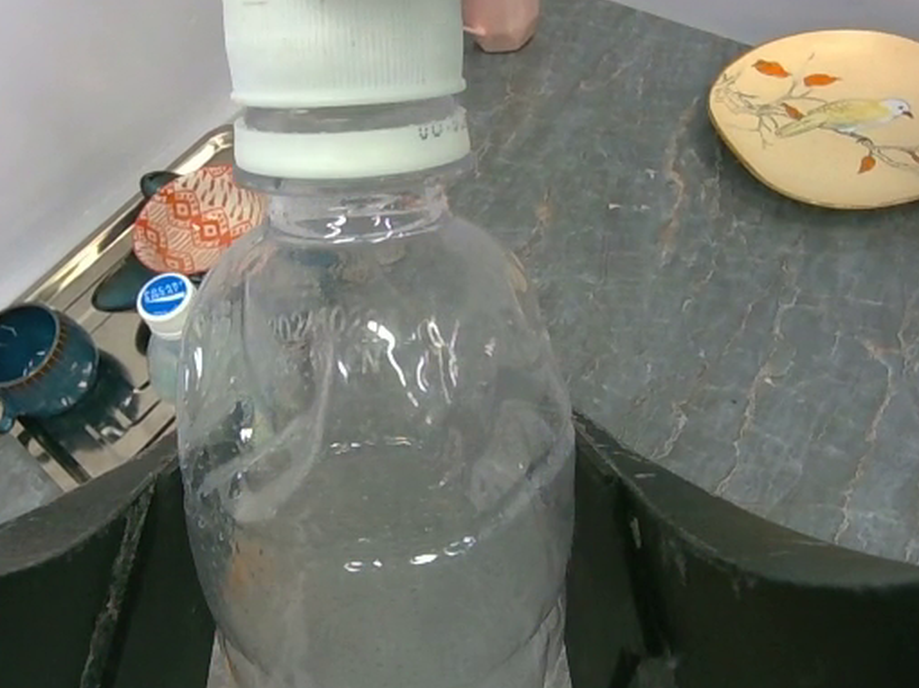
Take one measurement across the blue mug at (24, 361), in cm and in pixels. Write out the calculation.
Actual span ≈ 9.0 cm
Opposite edges: (6, 311), (44, 416)
Span in pixels = √((44 − 6)² + (416 − 311)²) = 112 px
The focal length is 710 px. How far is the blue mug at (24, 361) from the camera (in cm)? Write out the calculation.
Depth = focal length × actual span ÷ span in pixels = 710 × 9.0 ÷ 112 = 57.1 cm
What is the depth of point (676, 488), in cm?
9.6
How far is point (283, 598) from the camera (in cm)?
8.8
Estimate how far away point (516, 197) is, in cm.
60.5
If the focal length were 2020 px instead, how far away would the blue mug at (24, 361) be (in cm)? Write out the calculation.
Depth = focal length × actual span ÷ span in pixels = 2020 × 9.0 ÷ 112 = 162.3 cm
